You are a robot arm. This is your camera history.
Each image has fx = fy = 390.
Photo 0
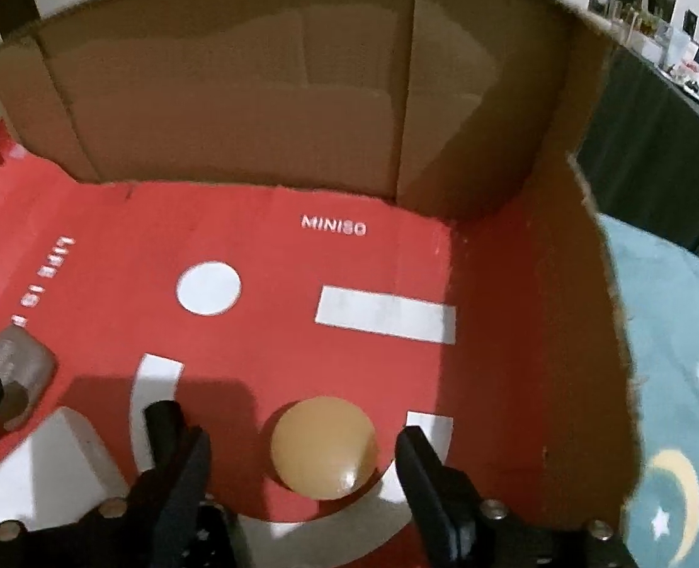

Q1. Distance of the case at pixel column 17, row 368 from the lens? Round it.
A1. 5 in

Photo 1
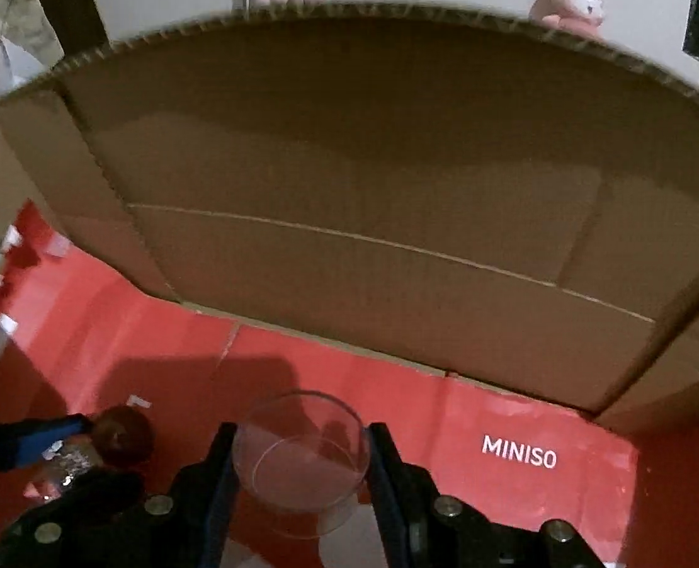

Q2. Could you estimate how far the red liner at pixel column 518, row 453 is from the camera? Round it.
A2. 5 in

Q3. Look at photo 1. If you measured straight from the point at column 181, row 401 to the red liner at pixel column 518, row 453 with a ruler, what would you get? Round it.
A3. 6 in

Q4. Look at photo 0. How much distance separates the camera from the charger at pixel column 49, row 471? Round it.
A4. 4 in

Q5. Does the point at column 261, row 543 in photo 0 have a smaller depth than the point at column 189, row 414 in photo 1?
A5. yes

